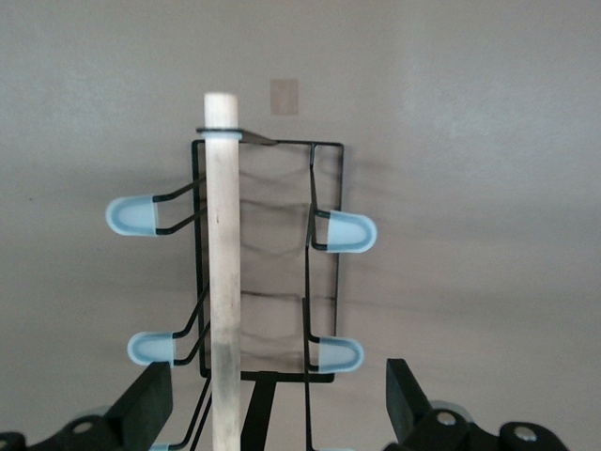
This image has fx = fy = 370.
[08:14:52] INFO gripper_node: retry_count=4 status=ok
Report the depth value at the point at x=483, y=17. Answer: 29.2 cm or so.
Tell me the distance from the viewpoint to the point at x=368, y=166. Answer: 32.0 cm from the camera.
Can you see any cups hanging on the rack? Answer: No, there aren't any cups hanging on the rack.
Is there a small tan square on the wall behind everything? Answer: Yes, a small tan square is visible on the wall.
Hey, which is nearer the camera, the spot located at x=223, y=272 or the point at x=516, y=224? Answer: It's the spot located at x=223, y=272.
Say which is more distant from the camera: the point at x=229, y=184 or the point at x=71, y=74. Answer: The point at x=71, y=74 is further away.
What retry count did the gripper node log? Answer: The gripper node logged a retry count of 4.
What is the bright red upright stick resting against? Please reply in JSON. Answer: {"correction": "the upright stick is pale cream, not bright red", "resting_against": "a black wire rack"}
